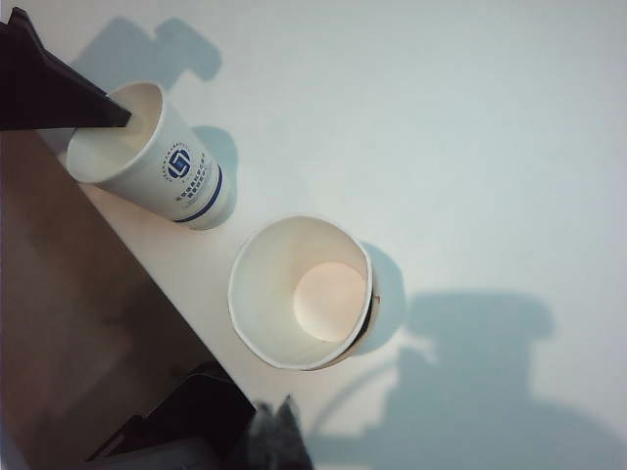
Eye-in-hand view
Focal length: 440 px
What's the camera depth reading for point (360,454)? In millimeters, please. Answer in JSON. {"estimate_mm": 289}
What's the camera depth reading for point (474,145)? In millimeters, please. Answer in JSON. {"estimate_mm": 318}
What's the camera depth reading for point (516,405)? In millimeters, please. Answer in JSON. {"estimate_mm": 277}
What's the camera depth reading for point (170,23)? In millimeters, please. Answer in JSON. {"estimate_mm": 398}
What's the camera depth reading for point (408,153)? In millimeters, please. Answer in JSON. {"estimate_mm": 327}
What's the camera depth reading for point (165,231)? In millimeters, please. Answer in JSON. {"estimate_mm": 354}
How far are point (170,23) and point (516,405) from each other? In millimeters, please. Answer in JSON. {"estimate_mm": 406}
From point (474,145), how far is point (478,96)? In millimeters, please. Answer in JSON. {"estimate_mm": 38}
